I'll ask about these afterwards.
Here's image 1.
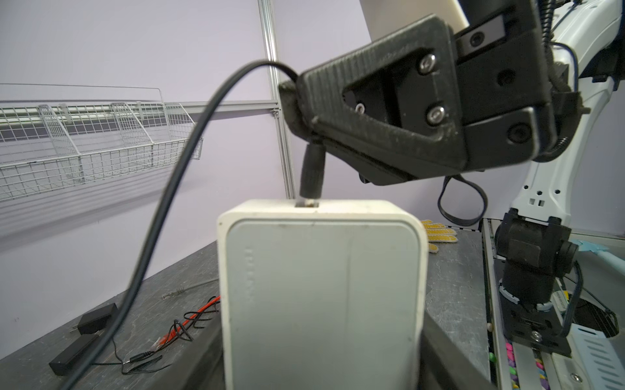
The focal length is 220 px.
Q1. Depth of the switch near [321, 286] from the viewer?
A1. 7.3 centimeters.

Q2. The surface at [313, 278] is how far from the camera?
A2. 7.3 centimeters.

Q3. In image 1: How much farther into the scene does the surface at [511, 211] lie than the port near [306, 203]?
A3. 27.5 centimeters.

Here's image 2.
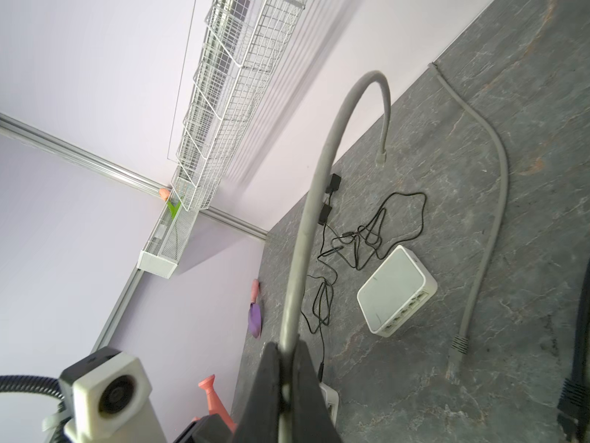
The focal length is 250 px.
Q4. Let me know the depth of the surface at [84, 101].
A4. 67.1 centimeters.

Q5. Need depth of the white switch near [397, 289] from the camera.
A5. 33.3 centimeters.

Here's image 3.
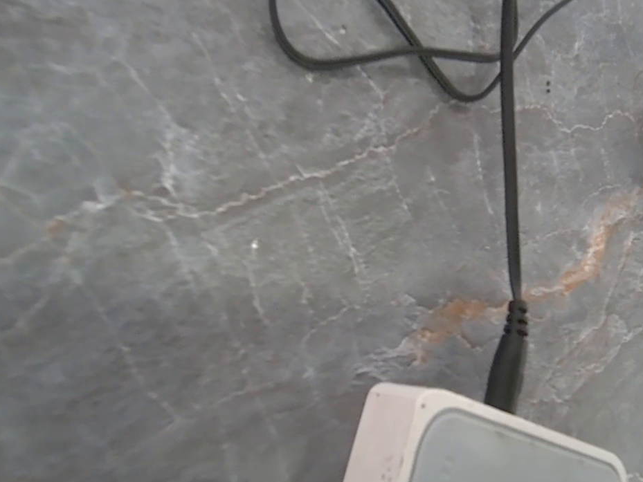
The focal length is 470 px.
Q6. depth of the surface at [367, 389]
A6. 10.6 centimeters.

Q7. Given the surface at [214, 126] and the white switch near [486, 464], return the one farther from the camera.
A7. The surface at [214, 126].

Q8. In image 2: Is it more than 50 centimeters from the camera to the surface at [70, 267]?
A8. Yes.

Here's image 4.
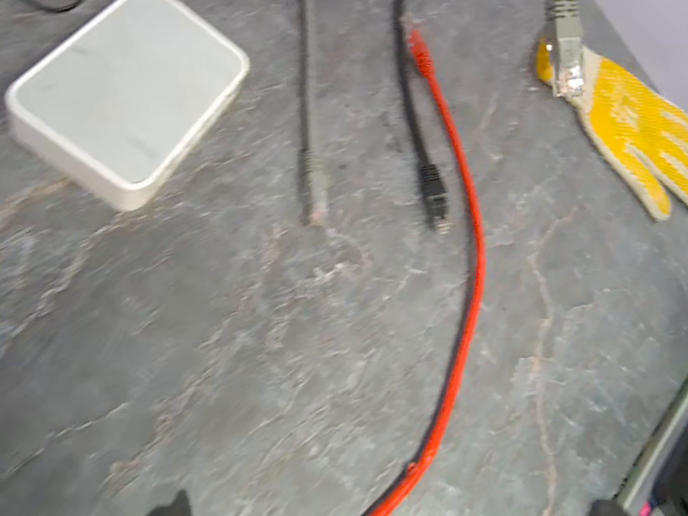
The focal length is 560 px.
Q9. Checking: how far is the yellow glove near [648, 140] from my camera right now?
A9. 49.0 centimeters.

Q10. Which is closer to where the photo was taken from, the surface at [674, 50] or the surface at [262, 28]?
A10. The surface at [262, 28].

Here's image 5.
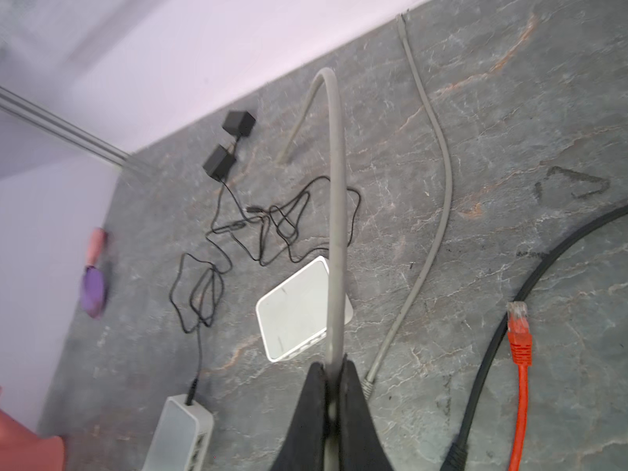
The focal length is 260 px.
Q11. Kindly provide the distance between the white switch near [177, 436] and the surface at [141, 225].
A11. 40.3 centimeters.

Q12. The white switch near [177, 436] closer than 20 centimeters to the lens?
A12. No.

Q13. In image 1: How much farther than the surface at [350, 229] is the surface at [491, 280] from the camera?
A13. 36.3 centimeters.

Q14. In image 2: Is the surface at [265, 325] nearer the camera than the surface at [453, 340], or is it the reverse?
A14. The surface at [453, 340].

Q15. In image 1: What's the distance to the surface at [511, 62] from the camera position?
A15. 9.1 centimeters.

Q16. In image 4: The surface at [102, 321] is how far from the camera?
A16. 25.4 centimeters.

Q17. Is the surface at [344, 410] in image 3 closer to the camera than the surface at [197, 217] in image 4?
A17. Yes.

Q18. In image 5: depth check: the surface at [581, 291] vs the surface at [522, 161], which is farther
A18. The surface at [522, 161].

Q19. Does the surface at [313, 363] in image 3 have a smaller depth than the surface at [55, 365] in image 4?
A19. Yes.

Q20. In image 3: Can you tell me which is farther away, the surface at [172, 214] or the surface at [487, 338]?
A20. The surface at [487, 338].

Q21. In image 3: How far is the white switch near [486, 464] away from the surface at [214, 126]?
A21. 8.5 centimeters.

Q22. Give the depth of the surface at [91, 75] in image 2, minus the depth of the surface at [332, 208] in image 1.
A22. 52.9 centimeters.

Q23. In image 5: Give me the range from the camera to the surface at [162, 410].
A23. 38.8 centimeters.

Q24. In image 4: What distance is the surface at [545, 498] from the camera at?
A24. 31.9 centimeters.

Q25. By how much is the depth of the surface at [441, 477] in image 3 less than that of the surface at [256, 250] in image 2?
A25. 94.9 centimeters.

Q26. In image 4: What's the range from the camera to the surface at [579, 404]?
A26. 35.5 centimeters.

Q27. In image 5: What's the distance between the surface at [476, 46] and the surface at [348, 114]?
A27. 16.6 centimeters.

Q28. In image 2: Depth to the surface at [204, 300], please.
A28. 83.8 centimeters.

